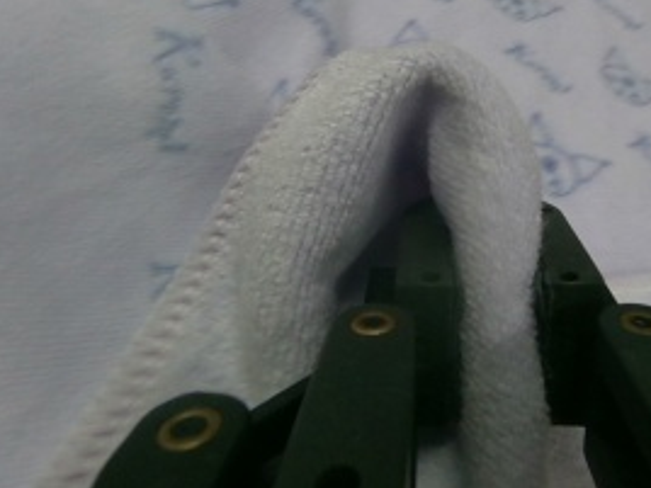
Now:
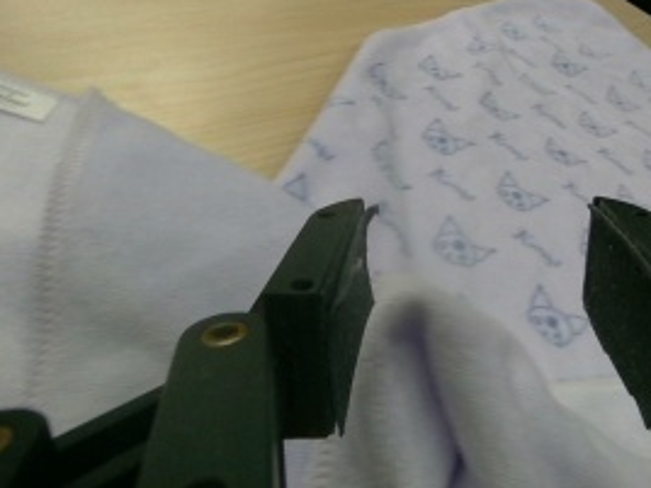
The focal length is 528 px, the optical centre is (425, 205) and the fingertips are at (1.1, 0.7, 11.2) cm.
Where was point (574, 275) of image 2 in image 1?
[588, 105]
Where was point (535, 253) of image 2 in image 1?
[534, 74]
